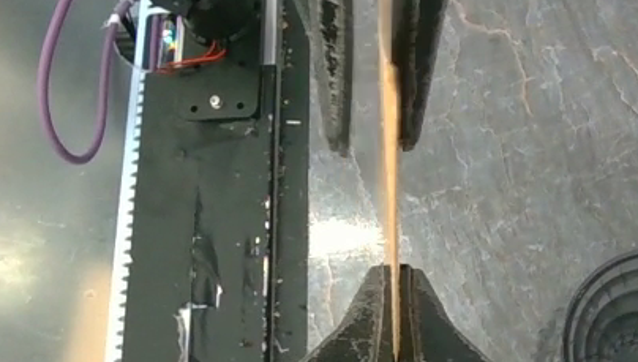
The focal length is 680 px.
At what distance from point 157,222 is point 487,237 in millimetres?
268

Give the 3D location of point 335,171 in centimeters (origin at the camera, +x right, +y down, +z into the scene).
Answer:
(1.5, -0.7, 56.2)

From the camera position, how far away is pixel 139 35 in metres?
0.641

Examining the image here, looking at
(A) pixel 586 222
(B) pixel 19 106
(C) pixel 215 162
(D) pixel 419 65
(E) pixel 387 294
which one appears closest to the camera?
(E) pixel 387 294

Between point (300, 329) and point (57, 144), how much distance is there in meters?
0.241

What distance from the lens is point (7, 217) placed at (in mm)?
608

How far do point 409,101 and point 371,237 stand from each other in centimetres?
39.3

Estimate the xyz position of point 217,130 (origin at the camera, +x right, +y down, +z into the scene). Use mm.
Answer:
(-83, -42, 592)

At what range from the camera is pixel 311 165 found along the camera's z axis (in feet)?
1.867

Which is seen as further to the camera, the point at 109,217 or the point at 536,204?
the point at 109,217

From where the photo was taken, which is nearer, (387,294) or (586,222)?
(387,294)

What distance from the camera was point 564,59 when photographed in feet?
1.805

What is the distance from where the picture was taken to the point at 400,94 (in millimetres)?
150

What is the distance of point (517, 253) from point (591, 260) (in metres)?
0.056

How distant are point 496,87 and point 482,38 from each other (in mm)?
47

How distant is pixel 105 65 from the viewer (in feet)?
2.071

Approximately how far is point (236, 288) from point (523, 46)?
0.309 m

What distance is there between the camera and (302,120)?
1.919 feet

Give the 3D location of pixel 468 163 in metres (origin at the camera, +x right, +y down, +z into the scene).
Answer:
(0.121, -0.014, 0.540)

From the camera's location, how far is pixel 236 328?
0.537 metres

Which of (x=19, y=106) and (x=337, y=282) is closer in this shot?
(x=337, y=282)

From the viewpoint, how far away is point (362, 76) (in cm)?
58.4

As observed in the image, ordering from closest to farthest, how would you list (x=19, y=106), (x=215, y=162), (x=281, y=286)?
(x=281, y=286), (x=215, y=162), (x=19, y=106)
